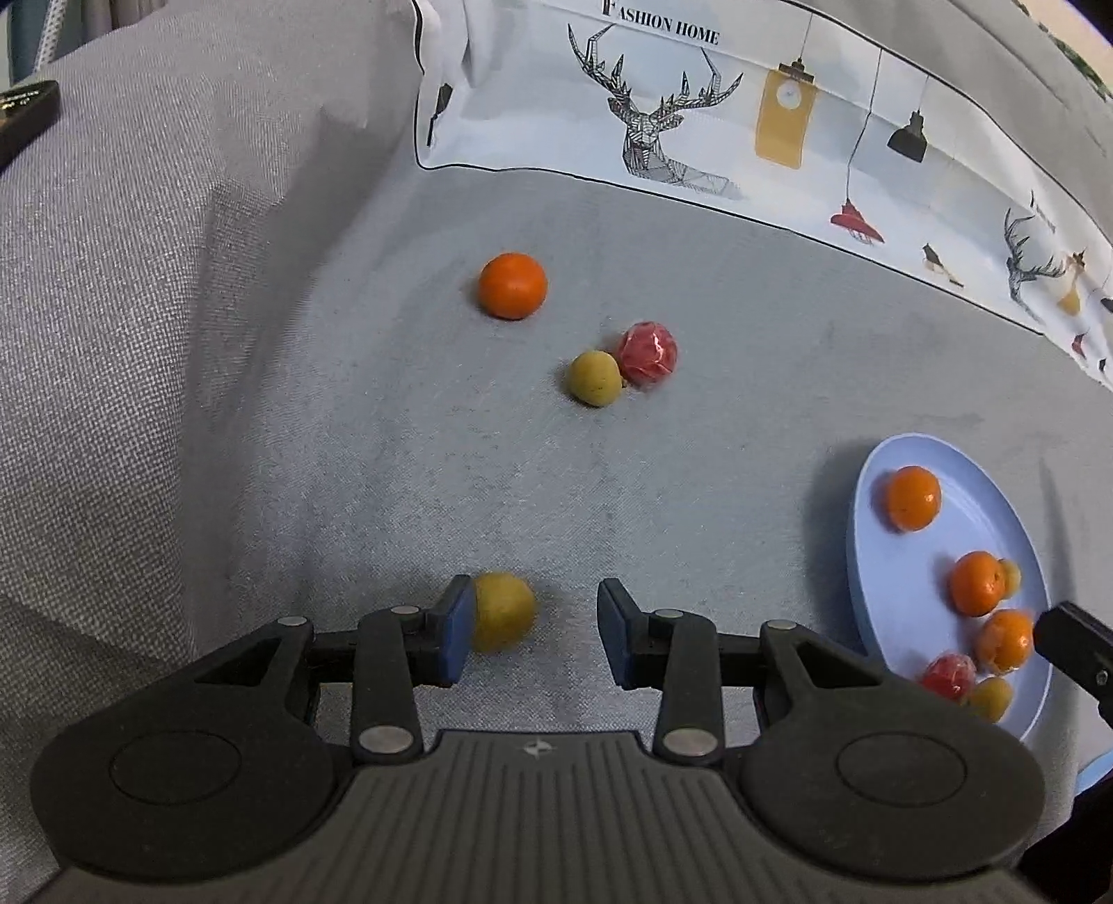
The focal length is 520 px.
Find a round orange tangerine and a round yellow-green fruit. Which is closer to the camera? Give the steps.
Round orange tangerine: at (512, 286), depth ≈ 26.4 cm
Round yellow-green fruit: at (503, 612), depth ≈ 17.1 cm
Depths: 17.1 < 26.4
Answer: round yellow-green fruit
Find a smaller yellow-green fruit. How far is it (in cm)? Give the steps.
Location: (593, 377)
Edges: (574, 359), (615, 400)
Apparent size = √((615 - 574)² + (400 - 359)²) = 58 px
Real size ≈ 2.8 cm
Distance = focal length · real size / apparent size = 520 · 2.8 / 58 = 25.1 cm
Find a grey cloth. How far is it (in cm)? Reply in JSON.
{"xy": [390, 432], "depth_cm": 22.6}
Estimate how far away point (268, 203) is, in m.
0.135
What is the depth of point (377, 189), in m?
0.291
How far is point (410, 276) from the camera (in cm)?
28.5
